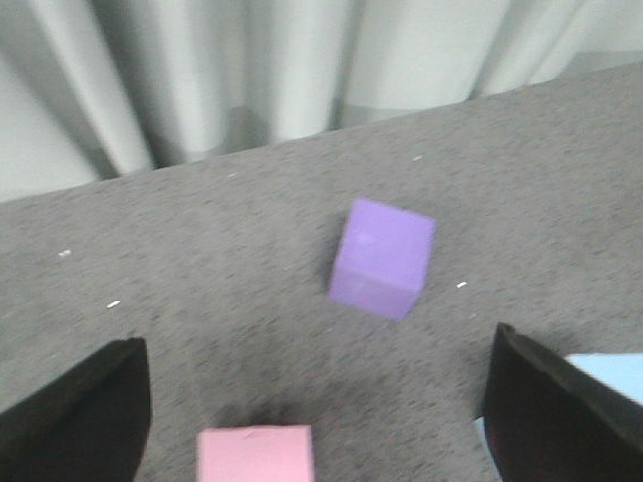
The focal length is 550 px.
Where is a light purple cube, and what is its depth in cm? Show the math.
Pixel: (383, 257)
Edge pixels: (368, 310), (398, 209)
Size in pixels = √((398 - 368)² + (310 - 209)²) = 105 px
Actual size ≈ 7.8 cm
Distance = focal length × actual size / size in pixels = 550 × 7.8 / 105 = 40.9 cm
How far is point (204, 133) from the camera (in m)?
0.463
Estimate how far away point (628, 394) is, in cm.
28.4
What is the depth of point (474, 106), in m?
0.531
